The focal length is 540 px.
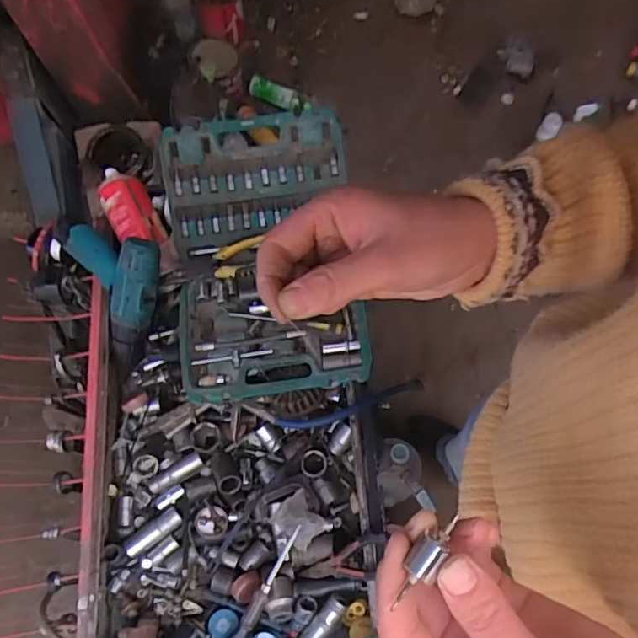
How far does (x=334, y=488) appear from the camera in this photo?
706 millimetres

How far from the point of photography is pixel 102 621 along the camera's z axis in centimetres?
62.7

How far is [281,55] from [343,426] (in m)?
1.403

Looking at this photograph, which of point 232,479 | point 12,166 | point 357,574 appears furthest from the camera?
point 12,166

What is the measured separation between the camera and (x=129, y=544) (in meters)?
0.680

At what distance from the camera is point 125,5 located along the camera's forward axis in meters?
1.605

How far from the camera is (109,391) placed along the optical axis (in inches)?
28.64

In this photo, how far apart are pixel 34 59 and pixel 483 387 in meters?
1.365

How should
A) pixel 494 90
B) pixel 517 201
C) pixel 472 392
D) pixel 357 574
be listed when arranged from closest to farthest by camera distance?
pixel 517 201
pixel 357 574
pixel 472 392
pixel 494 90

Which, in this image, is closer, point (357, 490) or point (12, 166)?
point (357, 490)

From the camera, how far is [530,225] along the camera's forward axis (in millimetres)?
287

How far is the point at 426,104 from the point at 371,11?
1.049 ft

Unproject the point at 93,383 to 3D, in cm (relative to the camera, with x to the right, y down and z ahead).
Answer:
(-29.5, 9.1, 73.7)

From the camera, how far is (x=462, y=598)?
19.4cm

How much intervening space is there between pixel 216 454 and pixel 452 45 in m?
1.742

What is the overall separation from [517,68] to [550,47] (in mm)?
337

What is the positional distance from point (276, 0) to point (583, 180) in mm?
1707

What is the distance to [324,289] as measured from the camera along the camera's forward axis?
27.4cm

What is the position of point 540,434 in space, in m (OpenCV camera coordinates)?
(0.147, 0.077, 0.334)

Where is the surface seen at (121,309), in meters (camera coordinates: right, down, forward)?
(-0.248, -0.006, 0.720)

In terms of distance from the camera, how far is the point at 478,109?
1907 millimetres

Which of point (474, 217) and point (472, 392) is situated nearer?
point (474, 217)

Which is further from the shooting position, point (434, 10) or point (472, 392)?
point (434, 10)
